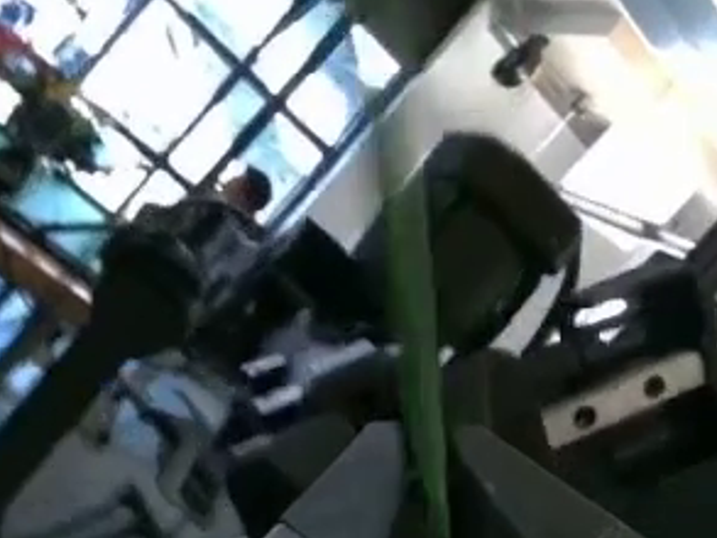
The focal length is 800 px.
Question: Between pixel <595, 177> and pixel <74, 380>, which is at greater depth?
Answer: Pixel <595, 177>.

Question: How far into the scene is pixel <693, 155>, counting from the camera?
Answer: 449.4 centimetres.

Question: What's the depth of pixel <542, 363> in this frame?
Answer: 22.0 centimetres.

Question: Distance of pixel <705, 174> from the lens?
Answer: 444.9 centimetres.

Question: Distance of pixel <385, 482> from the lens?
Answer: 8.4 centimetres.

Question: How far is pixel <387, 448> from where the picture was taken?
Answer: 9.5 centimetres.

